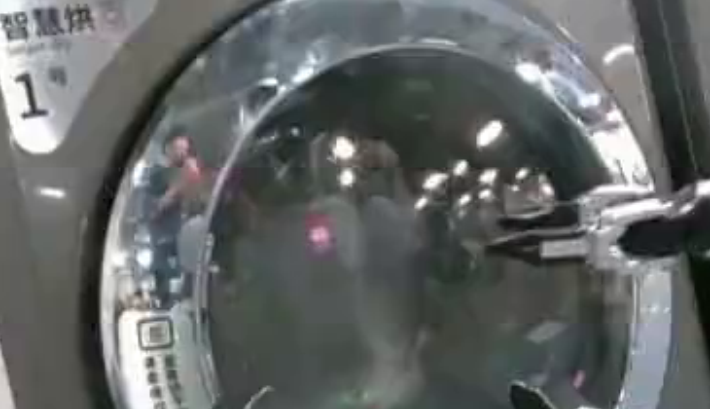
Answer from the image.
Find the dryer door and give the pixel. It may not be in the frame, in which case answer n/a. (368, 258)
